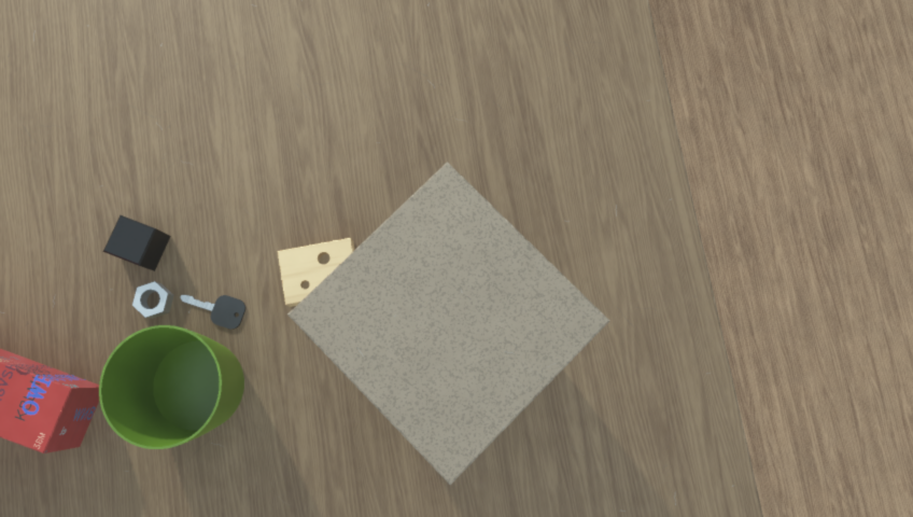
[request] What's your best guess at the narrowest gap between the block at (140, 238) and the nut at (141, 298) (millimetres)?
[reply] Around 11 millimetres.
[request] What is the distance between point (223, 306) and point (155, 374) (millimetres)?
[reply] Around 76 millimetres.
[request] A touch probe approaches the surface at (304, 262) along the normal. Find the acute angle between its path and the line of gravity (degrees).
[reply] Around 0 degrees.
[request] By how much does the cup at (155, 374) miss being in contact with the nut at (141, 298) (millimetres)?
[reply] Around 27 millimetres.
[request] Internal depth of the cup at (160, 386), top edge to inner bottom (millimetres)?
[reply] Around 74 millimetres.
